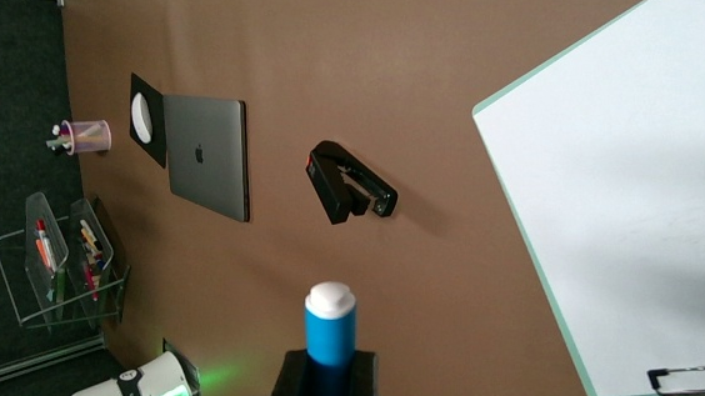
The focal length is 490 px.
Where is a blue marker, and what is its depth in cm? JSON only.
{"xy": [330, 304], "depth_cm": 14.4}
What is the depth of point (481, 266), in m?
0.522
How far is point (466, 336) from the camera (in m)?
0.552
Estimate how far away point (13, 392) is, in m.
1.489
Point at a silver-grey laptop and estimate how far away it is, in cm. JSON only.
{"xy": [205, 129], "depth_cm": 89.6}
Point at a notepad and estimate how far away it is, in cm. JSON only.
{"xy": [625, 145], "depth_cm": 39.8}
